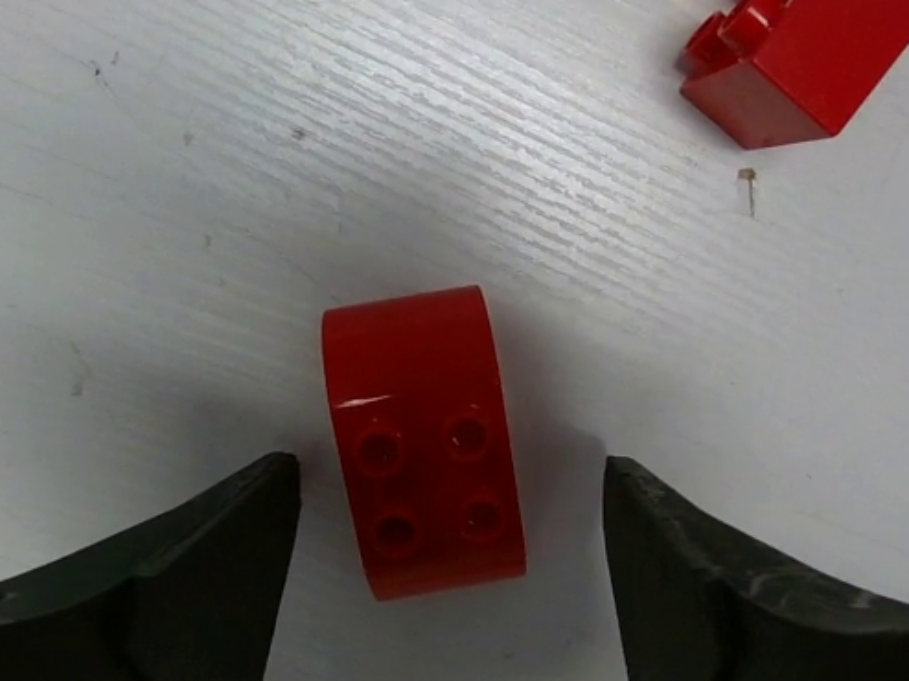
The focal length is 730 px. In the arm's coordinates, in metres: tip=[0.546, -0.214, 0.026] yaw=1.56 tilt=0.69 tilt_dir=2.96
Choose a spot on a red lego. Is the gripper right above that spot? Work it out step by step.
Red lego: pixel (784, 70)
Where the gripper would land: (447, 472)
Gap right in the image: about 0.050 m
Gap up in the image: about 0.073 m
Image right, in the arm's axes = (cos(yaw), sin(yaw)) = (cos(1.56), sin(1.56)) = (0.011, 1.000)
Image up, in the arm's axes = (-sin(yaw), cos(yaw)) = (-1.000, 0.011)
Move = gap right * image right + gap up * image up = 0.050 * (0.011, 1.000) + 0.073 * (-1.000, 0.011) = (-0.072, 0.051) m
Target = tip + move = (0.546, -0.214) + (-0.072, 0.051) = (0.474, -0.163) m
Distance to move = sqrt((-0.072)^2 + 0.051^2) = 0.088 m
Lined up (within 0.02 m)? 0.088 >= 0.02, so no
